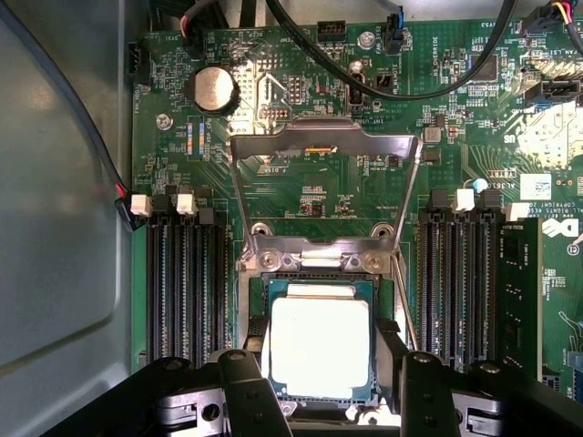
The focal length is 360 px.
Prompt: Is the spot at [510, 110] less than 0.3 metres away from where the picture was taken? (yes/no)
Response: Yes.

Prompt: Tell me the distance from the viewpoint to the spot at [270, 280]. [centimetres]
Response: 16.0 centimetres.

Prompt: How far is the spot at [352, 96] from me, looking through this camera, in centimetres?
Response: 15.4 centimetres.

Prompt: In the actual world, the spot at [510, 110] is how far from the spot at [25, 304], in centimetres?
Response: 20.1 centimetres.

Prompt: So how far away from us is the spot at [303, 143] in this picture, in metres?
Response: 0.113 metres.

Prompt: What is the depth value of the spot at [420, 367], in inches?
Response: 3.7 inches.

